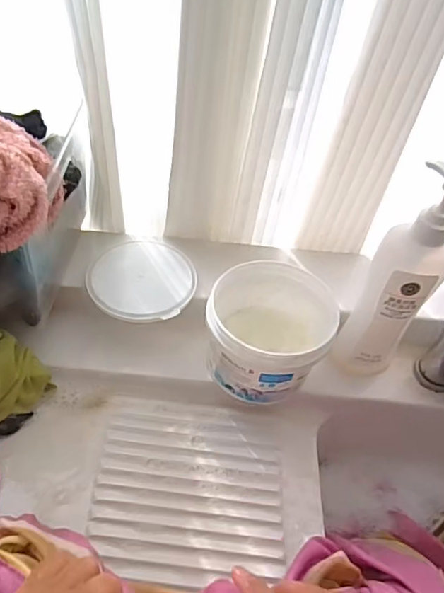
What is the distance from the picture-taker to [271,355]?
50.1 cm

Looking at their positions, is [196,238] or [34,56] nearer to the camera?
[196,238]

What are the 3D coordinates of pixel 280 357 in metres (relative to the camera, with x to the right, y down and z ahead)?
(0.054, 0.060, 0.499)

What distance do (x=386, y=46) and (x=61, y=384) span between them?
44.6cm

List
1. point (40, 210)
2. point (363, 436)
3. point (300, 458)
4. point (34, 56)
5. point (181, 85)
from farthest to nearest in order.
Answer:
point (34, 56)
point (363, 436)
point (300, 458)
point (181, 85)
point (40, 210)

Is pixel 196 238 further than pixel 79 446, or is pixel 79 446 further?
pixel 196 238

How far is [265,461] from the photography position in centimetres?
53.6

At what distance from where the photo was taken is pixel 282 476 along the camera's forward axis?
528mm

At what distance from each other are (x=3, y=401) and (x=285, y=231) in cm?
39.4

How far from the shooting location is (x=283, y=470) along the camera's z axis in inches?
21.00

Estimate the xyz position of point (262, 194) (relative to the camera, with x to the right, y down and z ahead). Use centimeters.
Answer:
(4.3, -11.3, 62.1)

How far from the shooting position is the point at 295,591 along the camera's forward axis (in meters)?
0.35

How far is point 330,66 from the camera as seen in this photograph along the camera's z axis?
1.694ft

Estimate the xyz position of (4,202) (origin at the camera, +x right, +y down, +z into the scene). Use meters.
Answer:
(-0.177, -0.075, 0.415)

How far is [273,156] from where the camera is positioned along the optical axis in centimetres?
57.9

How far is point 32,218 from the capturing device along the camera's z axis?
0.42 metres

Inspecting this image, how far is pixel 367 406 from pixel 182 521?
30.8cm

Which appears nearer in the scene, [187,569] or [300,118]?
[187,569]

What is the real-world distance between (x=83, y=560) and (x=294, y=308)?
14.12 inches

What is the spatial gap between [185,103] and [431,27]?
0.21 m

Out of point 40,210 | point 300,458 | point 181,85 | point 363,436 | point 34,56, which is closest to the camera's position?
point 40,210

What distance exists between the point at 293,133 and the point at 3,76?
0.47m

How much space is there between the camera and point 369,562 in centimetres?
45.0
